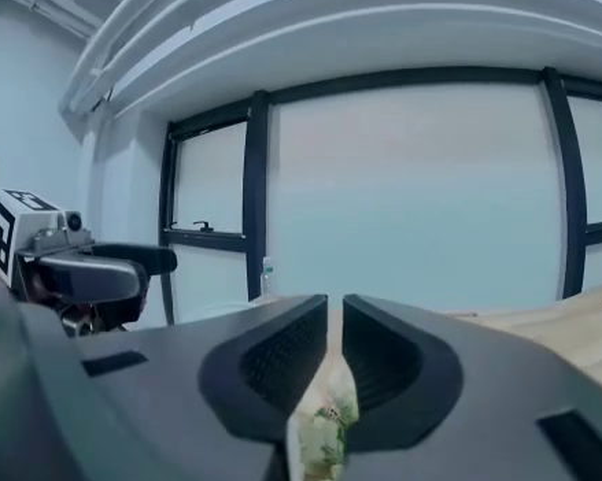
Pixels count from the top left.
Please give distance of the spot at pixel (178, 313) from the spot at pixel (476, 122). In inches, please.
Roughly 94.4 inches in a straight line.
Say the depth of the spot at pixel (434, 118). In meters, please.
Around 0.760 meters.
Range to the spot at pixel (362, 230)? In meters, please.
Maybe 0.990 meters.
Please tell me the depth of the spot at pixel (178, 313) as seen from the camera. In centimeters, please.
Somewhere near 164.5 centimeters.
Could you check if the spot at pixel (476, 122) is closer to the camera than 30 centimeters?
no
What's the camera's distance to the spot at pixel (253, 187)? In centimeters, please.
I'd say 112.4 centimeters.
